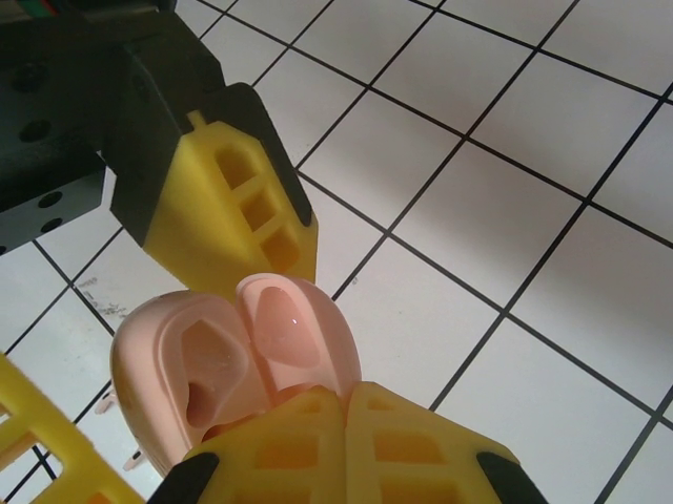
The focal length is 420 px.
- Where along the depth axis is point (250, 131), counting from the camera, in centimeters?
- 10.1 centimeters.
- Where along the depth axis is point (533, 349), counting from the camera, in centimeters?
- 26.6 centimeters.
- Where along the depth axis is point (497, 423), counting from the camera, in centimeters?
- 25.6 centimeters.
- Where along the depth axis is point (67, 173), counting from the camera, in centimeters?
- 10.6 centimeters.
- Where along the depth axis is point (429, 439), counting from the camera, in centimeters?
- 6.9 centimeters.
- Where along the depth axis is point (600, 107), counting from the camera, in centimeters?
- 31.0 centimeters.
